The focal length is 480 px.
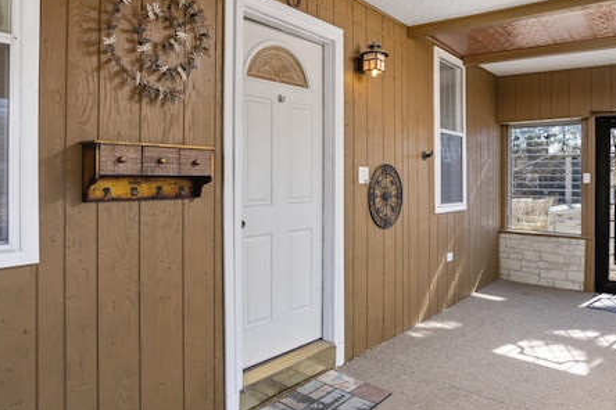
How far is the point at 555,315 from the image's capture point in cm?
448

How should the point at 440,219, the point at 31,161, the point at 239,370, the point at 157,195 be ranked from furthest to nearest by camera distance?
the point at 440,219 > the point at 239,370 > the point at 157,195 > the point at 31,161

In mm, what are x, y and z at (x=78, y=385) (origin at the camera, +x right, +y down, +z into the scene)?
(-914, 721, 1883)

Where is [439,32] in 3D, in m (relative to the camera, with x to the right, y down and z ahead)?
(1.07, -1.41, 3.92)

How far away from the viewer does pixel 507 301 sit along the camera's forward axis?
4990 millimetres

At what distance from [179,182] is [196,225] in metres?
0.23

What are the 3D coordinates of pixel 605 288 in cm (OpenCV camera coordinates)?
(331, 93, 532)

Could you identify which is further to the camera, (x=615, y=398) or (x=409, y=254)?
(x=409, y=254)

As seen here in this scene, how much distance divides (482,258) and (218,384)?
12.9 ft

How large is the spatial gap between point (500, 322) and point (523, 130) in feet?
8.94

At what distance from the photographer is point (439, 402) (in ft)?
9.09

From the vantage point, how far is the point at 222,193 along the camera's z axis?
242 cm

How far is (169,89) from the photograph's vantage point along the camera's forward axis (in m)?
2.16

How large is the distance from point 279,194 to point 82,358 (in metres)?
1.45

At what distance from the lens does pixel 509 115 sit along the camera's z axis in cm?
578

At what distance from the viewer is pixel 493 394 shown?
288 centimetres

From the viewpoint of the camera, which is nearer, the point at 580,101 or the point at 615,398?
the point at 615,398

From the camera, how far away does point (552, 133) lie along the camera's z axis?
570cm

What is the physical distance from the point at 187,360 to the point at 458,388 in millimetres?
1692

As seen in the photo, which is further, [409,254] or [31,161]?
[409,254]

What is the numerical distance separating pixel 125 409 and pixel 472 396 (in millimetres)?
1958

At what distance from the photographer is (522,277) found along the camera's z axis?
5805 millimetres

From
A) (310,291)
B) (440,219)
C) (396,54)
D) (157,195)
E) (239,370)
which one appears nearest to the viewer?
(157,195)
